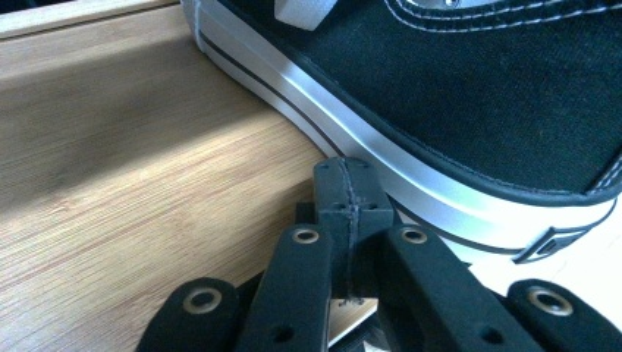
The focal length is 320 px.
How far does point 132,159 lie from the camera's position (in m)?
0.121

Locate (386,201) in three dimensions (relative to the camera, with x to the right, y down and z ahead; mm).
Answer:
(19, 6, 79)

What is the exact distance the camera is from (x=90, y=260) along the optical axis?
9.6 centimetres

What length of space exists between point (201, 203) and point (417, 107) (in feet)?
0.253

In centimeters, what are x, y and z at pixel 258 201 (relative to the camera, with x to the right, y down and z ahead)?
(-1.9, 0.9, 11.3)

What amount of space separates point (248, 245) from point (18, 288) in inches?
2.56

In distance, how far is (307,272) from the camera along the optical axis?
0.198 ft

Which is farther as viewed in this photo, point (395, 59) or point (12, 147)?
point (12, 147)

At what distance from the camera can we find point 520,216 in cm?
8.2

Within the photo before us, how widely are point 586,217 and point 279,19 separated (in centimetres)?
10.7

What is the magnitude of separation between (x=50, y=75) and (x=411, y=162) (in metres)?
0.168

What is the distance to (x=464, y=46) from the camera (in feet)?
0.262

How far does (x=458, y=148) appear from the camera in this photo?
0.084m

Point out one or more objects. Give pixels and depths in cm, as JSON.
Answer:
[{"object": "shelf", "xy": [131, 167], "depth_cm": 11.9}]

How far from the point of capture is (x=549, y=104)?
0.235 feet

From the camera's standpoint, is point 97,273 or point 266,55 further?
point 266,55

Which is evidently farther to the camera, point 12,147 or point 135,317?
point 12,147

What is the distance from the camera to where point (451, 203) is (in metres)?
0.088
